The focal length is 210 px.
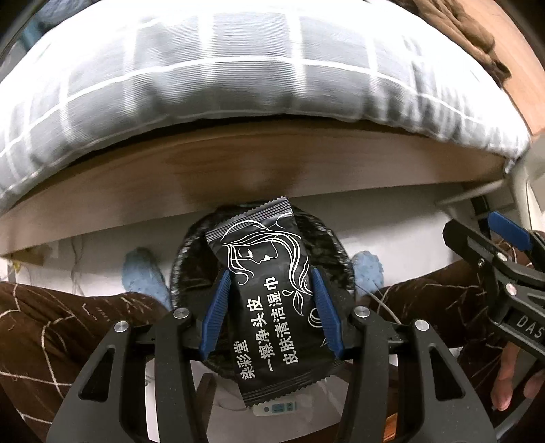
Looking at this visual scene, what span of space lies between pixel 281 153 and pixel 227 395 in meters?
0.623

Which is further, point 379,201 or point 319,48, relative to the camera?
point 379,201

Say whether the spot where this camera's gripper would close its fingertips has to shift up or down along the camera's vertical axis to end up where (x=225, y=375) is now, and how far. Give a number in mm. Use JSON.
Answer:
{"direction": "down", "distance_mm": 185}

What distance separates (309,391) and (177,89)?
2.299 ft

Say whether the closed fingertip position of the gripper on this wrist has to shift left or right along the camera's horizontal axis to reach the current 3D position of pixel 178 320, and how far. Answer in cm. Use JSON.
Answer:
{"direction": "left", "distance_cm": 3.5}

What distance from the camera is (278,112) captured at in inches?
4.65

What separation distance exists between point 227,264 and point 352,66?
0.141 metres

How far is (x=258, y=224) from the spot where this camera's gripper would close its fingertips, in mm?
36

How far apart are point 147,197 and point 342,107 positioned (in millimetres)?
226

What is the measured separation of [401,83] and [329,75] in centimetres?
6.4

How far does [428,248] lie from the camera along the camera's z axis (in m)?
0.622

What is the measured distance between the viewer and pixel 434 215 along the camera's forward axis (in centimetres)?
66.0

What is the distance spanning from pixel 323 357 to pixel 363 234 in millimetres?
568

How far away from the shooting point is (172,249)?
51.8 cm

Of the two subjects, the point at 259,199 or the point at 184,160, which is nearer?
the point at 184,160

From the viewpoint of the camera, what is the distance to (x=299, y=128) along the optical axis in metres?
0.164

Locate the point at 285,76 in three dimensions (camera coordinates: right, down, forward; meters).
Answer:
(0.008, -0.080, 0.093)

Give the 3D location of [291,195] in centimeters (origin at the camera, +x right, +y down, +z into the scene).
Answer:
(3.2, -4.4, 31.7)

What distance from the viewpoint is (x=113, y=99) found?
0.249 feet

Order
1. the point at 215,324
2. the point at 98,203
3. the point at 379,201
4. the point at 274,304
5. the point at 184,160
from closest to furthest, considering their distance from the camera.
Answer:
the point at 215,324 → the point at 274,304 → the point at 184,160 → the point at 98,203 → the point at 379,201

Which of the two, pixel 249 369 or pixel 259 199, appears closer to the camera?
pixel 249 369

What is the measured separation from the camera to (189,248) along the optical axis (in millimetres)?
285

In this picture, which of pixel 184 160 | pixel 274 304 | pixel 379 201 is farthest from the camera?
pixel 379 201

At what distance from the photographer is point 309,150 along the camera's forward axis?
0.202 m

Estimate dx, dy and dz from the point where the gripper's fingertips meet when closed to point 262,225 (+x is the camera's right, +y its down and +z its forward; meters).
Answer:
(-0.005, -0.034, 0.002)

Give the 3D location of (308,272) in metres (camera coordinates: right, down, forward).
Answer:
(0.021, 0.027, 0.115)

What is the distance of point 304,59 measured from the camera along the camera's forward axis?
0.290ft
